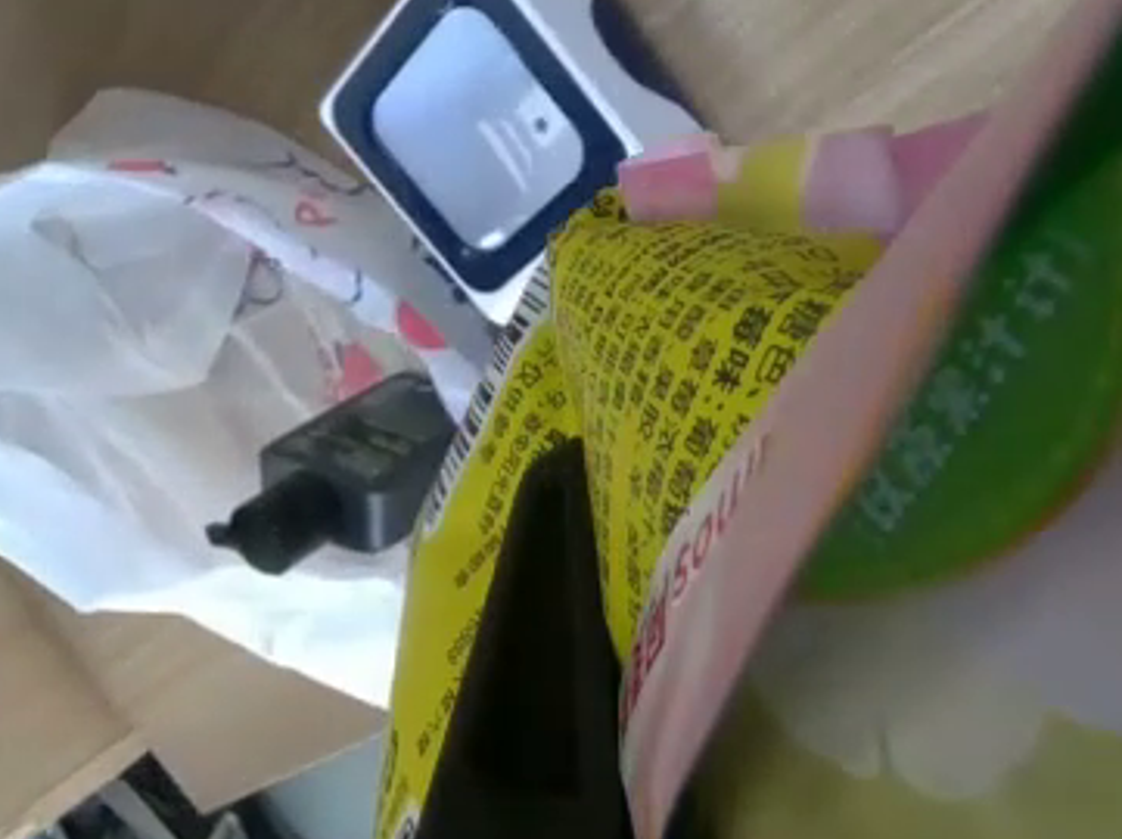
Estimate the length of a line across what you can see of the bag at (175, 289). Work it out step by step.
Actual span ≈ 23.3 cm
Edge pixels: (74, 608), (231, 116)
Span in the image = sqrt((231 - 74)^2 + (608 - 116)^2) = 516 px
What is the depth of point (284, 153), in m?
0.454
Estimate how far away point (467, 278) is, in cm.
38.1
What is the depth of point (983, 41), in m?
0.316
